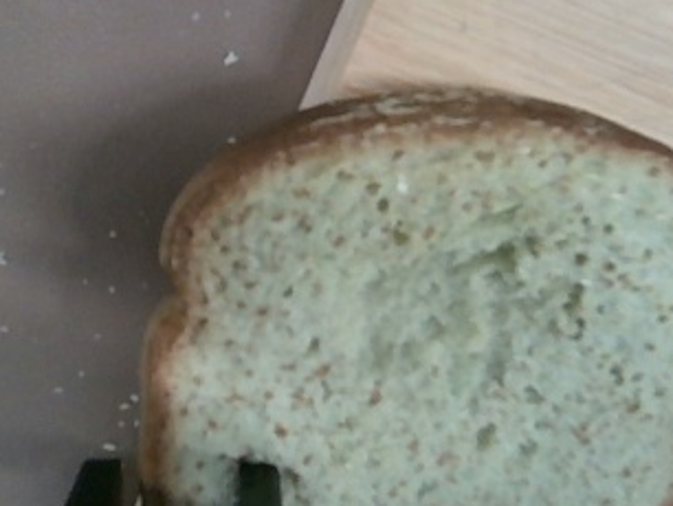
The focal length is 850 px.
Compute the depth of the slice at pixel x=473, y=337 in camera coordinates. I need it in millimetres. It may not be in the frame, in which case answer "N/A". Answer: 153
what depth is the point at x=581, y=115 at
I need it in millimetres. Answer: 149
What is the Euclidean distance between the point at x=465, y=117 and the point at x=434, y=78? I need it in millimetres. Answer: 15
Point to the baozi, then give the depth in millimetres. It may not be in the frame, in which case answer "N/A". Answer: N/A
